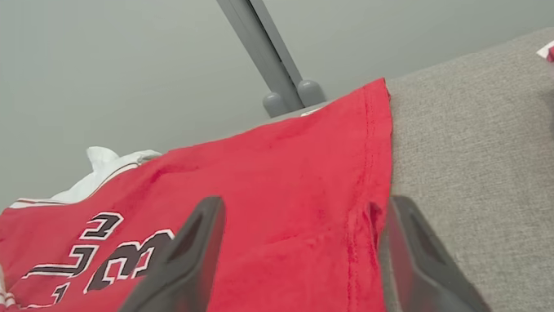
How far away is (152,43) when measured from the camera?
2.318 feet

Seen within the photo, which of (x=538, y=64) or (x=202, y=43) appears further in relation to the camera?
(x=202, y=43)

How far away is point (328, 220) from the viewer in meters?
0.208

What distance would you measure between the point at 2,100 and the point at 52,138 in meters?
0.116

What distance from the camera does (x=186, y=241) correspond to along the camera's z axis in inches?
3.44

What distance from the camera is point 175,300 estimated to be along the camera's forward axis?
2.92 inches

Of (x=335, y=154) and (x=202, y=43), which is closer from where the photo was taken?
(x=335, y=154)

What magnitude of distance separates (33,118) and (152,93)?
289 mm

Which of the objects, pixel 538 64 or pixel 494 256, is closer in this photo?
pixel 494 256

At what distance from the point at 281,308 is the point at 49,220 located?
0.297m

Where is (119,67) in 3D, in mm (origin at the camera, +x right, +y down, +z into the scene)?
(-285, -160, 748)

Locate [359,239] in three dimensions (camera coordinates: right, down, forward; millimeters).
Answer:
(38, 39, 183)

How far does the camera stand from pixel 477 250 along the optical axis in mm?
165

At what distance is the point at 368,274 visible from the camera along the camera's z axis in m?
0.165

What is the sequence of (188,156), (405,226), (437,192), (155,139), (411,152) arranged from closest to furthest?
(405,226) → (437,192) → (411,152) → (188,156) → (155,139)

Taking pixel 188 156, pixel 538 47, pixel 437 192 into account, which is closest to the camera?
pixel 437 192

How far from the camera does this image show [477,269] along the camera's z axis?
159 mm

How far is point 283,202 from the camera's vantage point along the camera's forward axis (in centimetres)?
24.4

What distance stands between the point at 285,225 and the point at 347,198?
37 millimetres

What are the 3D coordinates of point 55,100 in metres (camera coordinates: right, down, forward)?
(-0.439, -0.111, 0.821)

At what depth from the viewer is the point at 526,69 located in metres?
0.254

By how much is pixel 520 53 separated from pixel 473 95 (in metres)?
0.061

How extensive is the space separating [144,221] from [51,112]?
2.190ft
